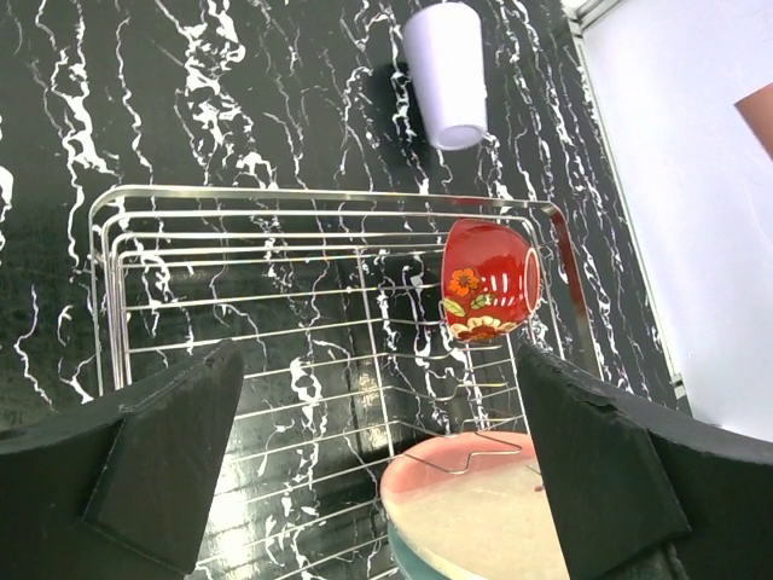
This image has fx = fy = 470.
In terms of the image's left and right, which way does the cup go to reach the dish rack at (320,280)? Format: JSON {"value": "left"}
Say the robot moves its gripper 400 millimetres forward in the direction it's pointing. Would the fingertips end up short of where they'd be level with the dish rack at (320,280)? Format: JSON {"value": false}
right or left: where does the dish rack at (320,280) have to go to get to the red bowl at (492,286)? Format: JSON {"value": "right"}
